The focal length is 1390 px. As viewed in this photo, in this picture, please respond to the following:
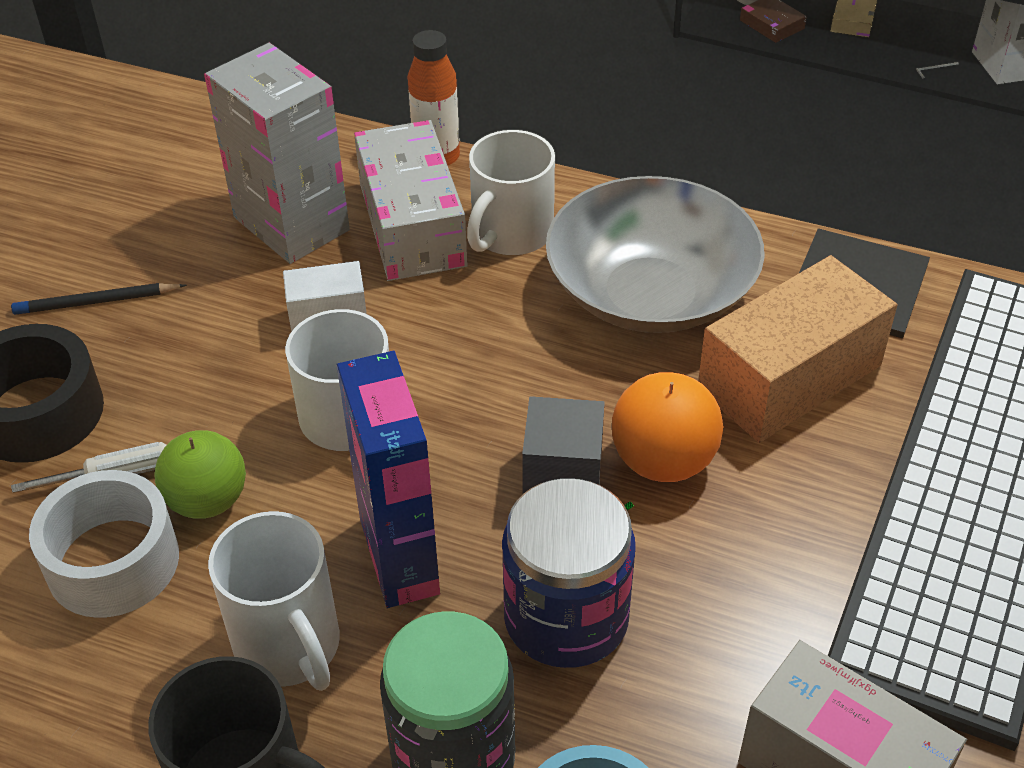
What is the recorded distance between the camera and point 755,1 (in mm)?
2543

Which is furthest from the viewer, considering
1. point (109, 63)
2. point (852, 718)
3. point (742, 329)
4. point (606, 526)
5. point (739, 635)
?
point (109, 63)

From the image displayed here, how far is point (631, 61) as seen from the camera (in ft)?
8.151

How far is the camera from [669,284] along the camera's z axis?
1200 millimetres

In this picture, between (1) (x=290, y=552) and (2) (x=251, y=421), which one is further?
(2) (x=251, y=421)

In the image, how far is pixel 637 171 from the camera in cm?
227.4

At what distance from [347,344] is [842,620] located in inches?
17.00

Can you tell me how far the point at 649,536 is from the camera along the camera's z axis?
3.357 feet

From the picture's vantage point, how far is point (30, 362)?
3.688 feet

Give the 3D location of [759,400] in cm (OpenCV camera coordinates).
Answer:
(18.8, 1.3, 105.3)

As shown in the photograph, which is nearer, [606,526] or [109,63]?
[606,526]

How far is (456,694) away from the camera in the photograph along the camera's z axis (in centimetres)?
80.4

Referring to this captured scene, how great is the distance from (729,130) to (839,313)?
1326mm

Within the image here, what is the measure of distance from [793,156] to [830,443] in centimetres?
130.4

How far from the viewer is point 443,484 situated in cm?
105.9

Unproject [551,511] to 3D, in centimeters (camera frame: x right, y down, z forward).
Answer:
(2.6, 8.3, 90.5)

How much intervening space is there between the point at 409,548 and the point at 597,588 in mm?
137
